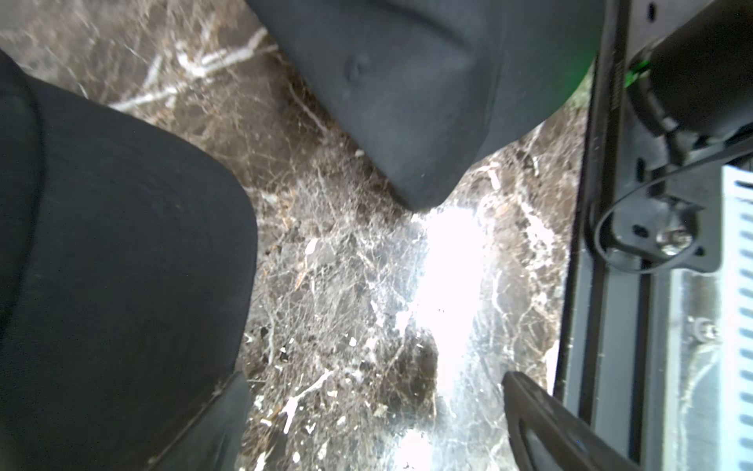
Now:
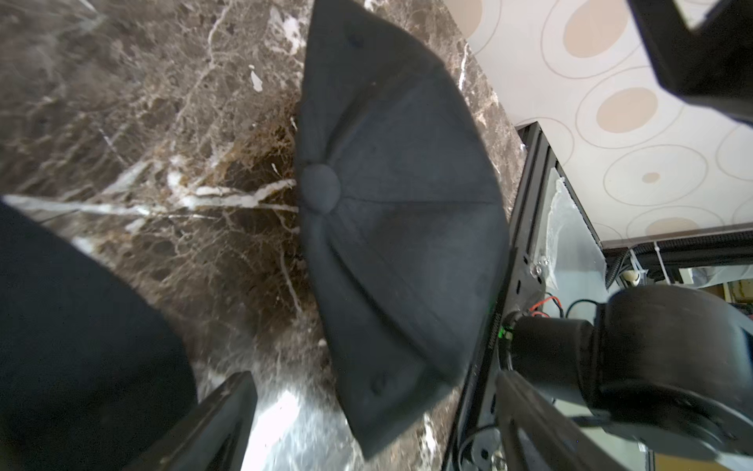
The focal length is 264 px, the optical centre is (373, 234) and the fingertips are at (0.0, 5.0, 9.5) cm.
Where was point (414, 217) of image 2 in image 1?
out of view
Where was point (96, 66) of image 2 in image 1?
[107, 5]
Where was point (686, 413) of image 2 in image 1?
out of view
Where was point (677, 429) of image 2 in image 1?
out of view
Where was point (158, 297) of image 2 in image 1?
[204, 146]
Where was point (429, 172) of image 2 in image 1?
out of view
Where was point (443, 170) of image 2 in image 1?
out of view
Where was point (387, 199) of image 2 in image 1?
out of view
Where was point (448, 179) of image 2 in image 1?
out of view
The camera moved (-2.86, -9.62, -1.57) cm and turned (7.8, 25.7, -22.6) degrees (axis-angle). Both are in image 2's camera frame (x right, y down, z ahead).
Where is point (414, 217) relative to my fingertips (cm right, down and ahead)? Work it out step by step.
In image 1: out of view, so can't triangulate
Estimated depth ≈ 10.4 cm
Right of the camera = (x − centre x) × depth / focal length = (414 − 373) × 10.4 / 264 = 1.6 cm
Down from the camera = (y − centre y) × depth / focal length = (217 − 234) × 10.4 / 264 = -0.7 cm
Offset = (right, down, depth) − fingertips = (1.6, -0.7, 10.4) − (0.0, 5.0, 9.5) = (1.6, -5.7, 0.9) cm
Would the fingertips close on that exact spot? no
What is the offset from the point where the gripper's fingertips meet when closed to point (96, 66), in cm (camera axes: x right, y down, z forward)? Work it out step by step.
In image 1: (107, 5)
Lens distortion: small
With the camera's turn undone = (107, 5) rotated by (-7.8, -25.7, 22.6) degrees = (-9, -214)
Parallax in y = -214 − 66 = -280 px
Pixels from centre = -214 − 234 = -448 px
Depth = (focal length × move down − pixels from centre × move ahead) / parallax = (264 × (-9.62) − (-448) × (-1.57)) / (-280) = (-2539.68 − 703.36) / (-280) = -3243.04 / (-280) = 11.6 cm
Right of the camera ≈ -12.2 cm
Down from the camera ≈ -6.9 cm
Offset = (right, down, depth) − fingertips = (-12.2, -6.9, 11.6) − (0.0, 5.0, 9.5) = (-12.2, -11.9, 2.1) cm
Would the fingertips close on that exact spot? no
